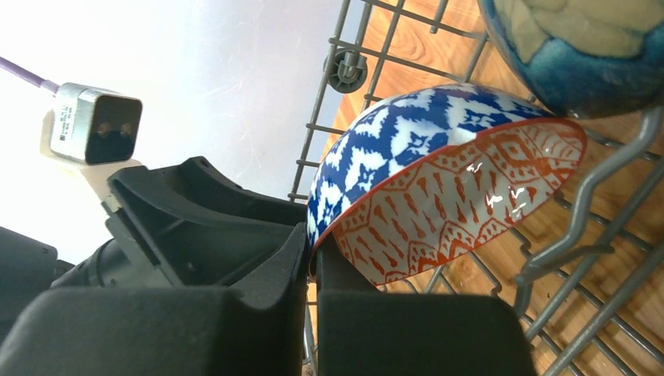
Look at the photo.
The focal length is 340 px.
Estimate how far pixel [112, 280] lies from pixel [398, 215] in the physical scene.
Answer: 17 centimetres
Estimate how far pixel [599, 319] lies from pixel [456, 133] in the physical scene.
Answer: 11 centimetres
Estimate how far pixel [355, 139] lies from pixel [232, 103] in the physical scene.
Answer: 45 centimetres
What depth would a depth sensor at the camera report for pixel [112, 280]?
Answer: 20 centimetres
How much more distant from the viewpoint is pixel [220, 134] than pixel [456, 133]?
Answer: 45 centimetres
What is the depth value of pixel [398, 215]?
Answer: 17 centimetres
